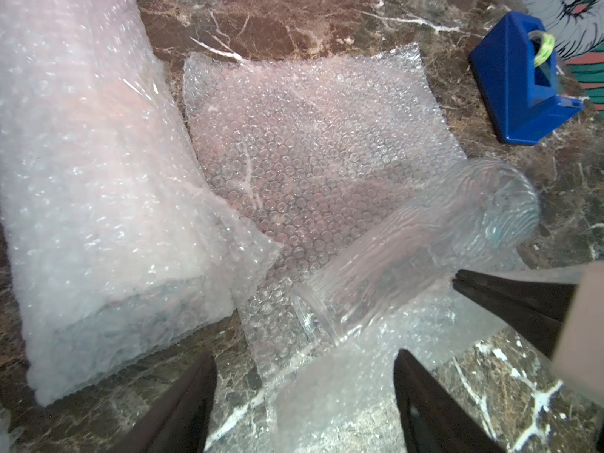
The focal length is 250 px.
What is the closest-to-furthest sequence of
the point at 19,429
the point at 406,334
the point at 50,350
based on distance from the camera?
the point at 50,350 → the point at 19,429 → the point at 406,334

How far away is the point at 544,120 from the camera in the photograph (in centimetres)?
30.3

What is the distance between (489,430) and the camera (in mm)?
219

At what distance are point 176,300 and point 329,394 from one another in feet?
0.46

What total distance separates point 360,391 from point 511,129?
1.150ft

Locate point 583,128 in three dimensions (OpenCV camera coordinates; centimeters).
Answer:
(45.5, -14.9, 40.4)

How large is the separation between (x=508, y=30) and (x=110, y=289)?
0.49 m

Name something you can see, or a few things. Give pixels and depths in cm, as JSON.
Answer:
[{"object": "bubble wrap", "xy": [300, 148], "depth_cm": 25.6}]

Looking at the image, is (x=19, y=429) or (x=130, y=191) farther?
(x=19, y=429)

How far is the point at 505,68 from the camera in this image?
0.33 metres

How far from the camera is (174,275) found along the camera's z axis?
0.12 m

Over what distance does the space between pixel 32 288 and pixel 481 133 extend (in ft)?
1.46

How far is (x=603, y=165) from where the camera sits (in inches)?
15.17

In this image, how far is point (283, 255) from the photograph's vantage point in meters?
0.22

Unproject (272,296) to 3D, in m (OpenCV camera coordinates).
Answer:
(-0.024, 0.053, 0.207)

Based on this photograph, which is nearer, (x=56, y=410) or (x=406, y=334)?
(x=56, y=410)

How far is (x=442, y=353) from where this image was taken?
0.23 metres

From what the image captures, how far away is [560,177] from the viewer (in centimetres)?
34.9
